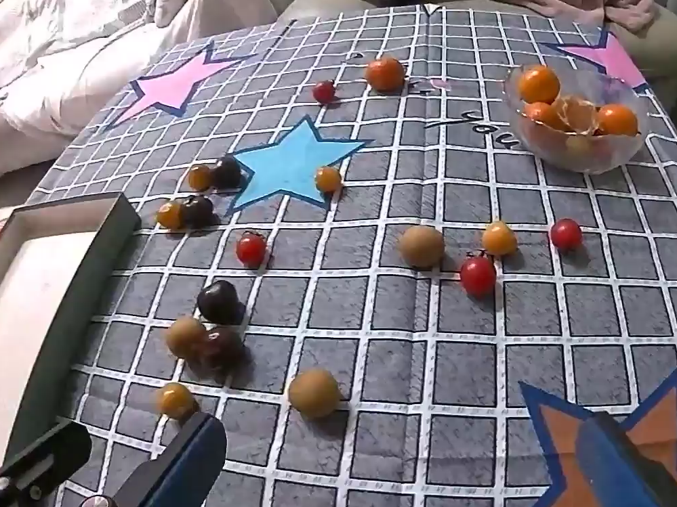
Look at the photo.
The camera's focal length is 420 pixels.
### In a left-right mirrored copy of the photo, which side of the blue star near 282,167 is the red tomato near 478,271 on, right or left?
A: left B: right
A

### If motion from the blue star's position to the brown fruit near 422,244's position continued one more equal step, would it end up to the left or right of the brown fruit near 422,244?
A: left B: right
B

